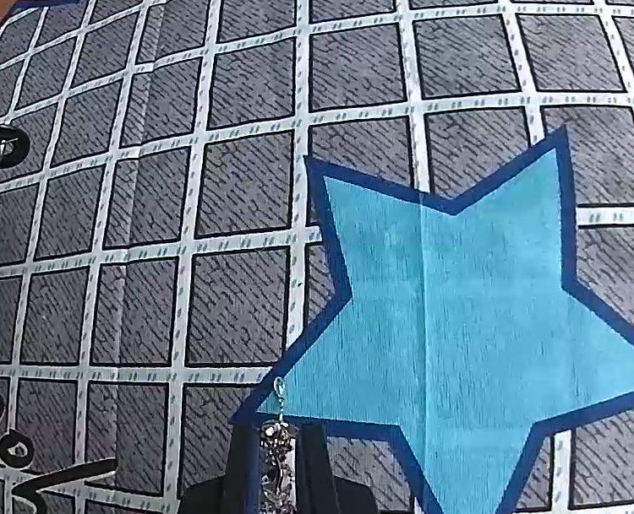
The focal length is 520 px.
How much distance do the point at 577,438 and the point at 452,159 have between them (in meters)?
0.09

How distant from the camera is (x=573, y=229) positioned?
14.2 centimetres

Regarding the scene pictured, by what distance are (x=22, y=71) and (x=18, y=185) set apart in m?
0.08

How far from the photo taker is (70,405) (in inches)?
6.60

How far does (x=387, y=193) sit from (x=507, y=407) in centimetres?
7.3

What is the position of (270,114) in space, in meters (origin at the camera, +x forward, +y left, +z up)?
(0.182, 0.016, 0.052)

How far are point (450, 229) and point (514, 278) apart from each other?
0.02 metres

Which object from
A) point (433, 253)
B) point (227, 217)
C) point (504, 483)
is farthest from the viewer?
point (227, 217)

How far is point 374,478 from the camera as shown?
136 mm

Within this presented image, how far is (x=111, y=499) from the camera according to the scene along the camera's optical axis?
153mm

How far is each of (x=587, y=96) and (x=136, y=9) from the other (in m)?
0.20

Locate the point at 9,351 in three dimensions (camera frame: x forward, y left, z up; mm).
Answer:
(183, 125, -36)

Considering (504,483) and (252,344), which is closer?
(504,483)

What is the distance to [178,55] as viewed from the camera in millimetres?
202

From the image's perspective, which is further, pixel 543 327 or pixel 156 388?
pixel 156 388

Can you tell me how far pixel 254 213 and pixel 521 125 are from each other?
93 mm

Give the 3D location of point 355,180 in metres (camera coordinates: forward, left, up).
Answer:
(0.165, -0.012, 0.025)

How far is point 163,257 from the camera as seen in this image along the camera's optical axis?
0.573 feet

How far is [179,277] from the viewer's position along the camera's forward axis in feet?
0.56

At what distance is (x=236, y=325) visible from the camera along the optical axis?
0.16 meters

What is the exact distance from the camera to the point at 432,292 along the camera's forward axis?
5.82 inches

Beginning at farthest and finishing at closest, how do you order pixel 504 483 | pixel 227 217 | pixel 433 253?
pixel 227 217 > pixel 433 253 > pixel 504 483
